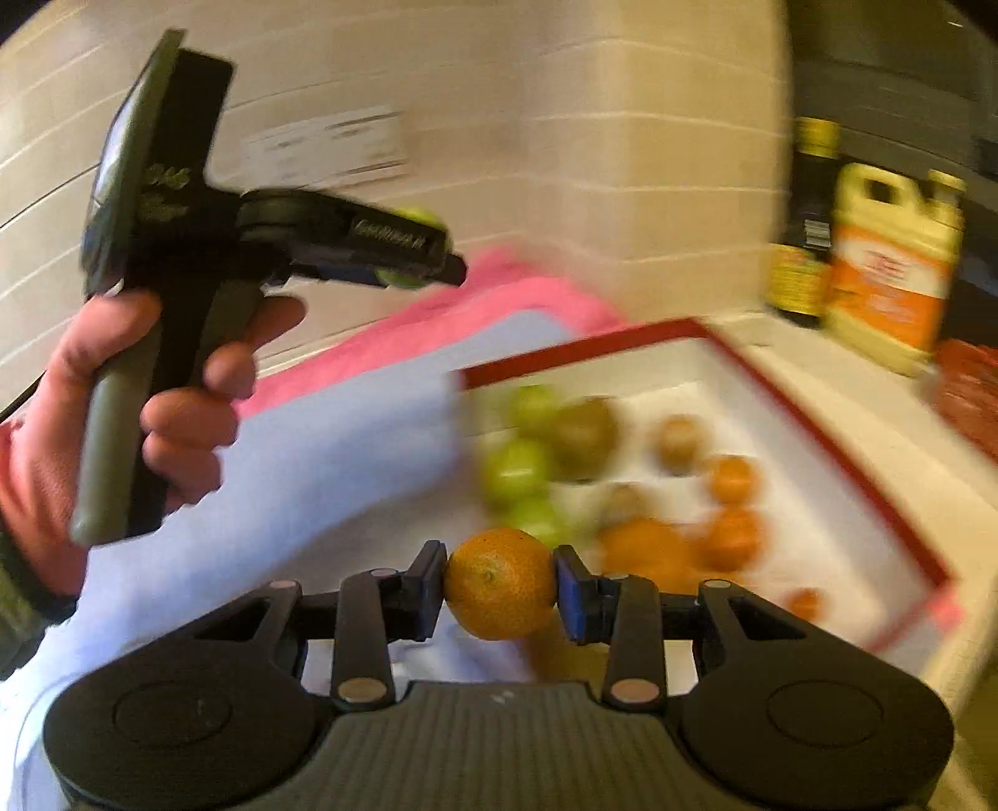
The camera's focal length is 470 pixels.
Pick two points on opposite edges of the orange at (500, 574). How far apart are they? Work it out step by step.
Real span: about 3.1 cm
Edge pixels: (500, 527), (500, 641)
Span in the image = 641 - 527 = 114 px
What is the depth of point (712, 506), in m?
0.276
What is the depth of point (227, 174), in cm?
36.9
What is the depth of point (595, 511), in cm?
28.0
